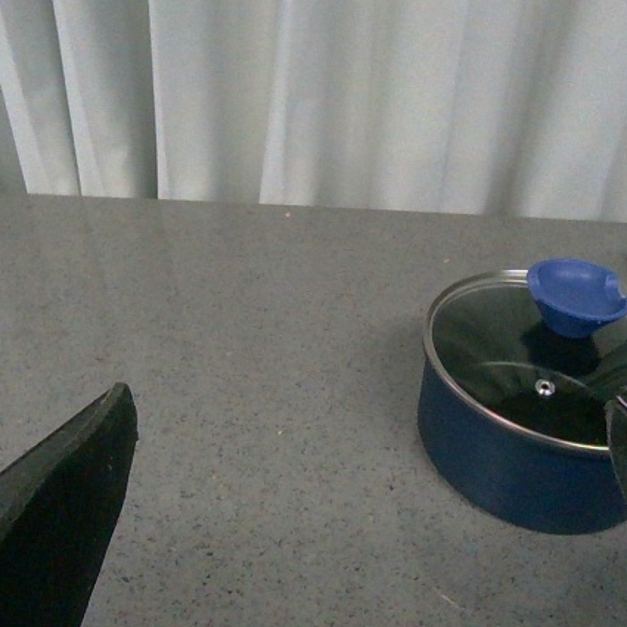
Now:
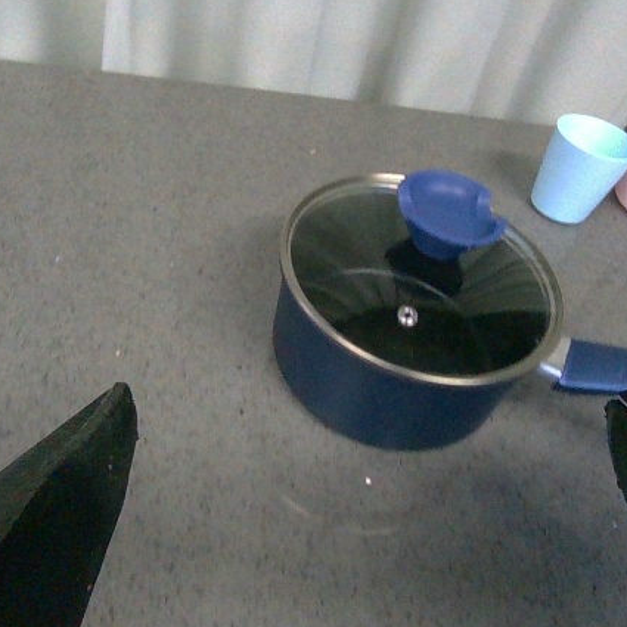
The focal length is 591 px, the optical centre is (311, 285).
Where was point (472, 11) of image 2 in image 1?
[591, 126]
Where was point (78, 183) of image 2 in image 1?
[243, 294]
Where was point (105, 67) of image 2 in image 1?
[262, 200]
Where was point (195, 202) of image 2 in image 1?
[342, 307]
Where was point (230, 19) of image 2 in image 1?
[368, 154]
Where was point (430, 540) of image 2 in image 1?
[589, 624]
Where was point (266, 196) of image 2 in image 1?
[405, 300]
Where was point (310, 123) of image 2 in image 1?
[442, 236]
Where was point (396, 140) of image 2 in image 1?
[526, 247]
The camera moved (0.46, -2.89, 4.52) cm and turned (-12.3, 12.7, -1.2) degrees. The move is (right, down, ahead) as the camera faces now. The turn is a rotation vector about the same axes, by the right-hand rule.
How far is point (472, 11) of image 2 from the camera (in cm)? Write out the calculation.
Match in image 1: (591, 126)
Lens distortion: small
Corrected for the turn = (591, 126) rotated by (12.3, -12.7, 1.2) degrees = (463, 3)
Shift in x = 463 - 472 = -9 px, too small to triangulate
Depth ≈ 59.6 cm
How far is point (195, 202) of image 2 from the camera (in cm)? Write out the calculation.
Match in image 1: (342, 307)
Lens distortion: small
Corrected for the turn = (342, 307) rotated by (12.3, -12.7, 1.2) degrees = (210, 177)
Shift in y = 177 - 202 = -25 px
Pixels from centre = 177 - 285 = -108 px
Depth = (focal length * move down - pixels from centre * move ahead) / shift = (591 * (-2.89) - (-108) * 4.52) / (-25) = (-1707.99 - (-488.16)) / (-25) = -1219.83 / (-25) = 48.8 cm
